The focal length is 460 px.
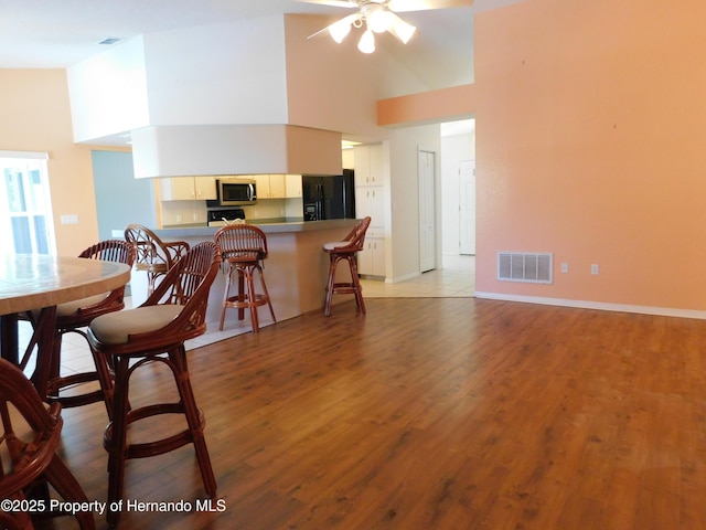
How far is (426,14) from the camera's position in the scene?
522cm

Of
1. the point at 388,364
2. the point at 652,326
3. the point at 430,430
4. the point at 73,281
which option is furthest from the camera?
the point at 652,326

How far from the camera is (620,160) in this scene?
15.1ft

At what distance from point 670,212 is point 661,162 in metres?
0.48

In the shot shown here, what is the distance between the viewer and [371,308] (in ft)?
17.2

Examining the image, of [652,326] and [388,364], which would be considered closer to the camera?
[388,364]

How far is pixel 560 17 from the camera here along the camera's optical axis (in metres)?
4.73

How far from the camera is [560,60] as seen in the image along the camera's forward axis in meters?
4.77

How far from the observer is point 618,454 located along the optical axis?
2.15 metres

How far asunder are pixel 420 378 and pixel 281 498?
4.75ft

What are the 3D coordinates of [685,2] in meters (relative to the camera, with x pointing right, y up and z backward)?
(3.00, 2.37, -4.17)

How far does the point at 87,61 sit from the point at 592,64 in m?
5.83

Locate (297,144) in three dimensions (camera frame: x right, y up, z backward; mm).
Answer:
(-609, 1321, -5051)

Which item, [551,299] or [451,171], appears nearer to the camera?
[551,299]

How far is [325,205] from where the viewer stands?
665 cm

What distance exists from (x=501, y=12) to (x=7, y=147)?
235 inches

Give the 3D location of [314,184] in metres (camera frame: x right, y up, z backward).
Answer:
(-0.53, 1.12, -6.46)

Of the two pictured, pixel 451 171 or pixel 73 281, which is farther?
pixel 451 171

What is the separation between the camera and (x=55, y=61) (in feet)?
18.7

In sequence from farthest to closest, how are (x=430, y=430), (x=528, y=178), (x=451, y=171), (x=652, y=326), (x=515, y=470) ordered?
1. (x=451, y=171)
2. (x=528, y=178)
3. (x=652, y=326)
4. (x=430, y=430)
5. (x=515, y=470)

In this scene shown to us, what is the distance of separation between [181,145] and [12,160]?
257 centimetres

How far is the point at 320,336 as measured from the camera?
419cm

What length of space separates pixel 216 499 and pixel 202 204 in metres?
4.84
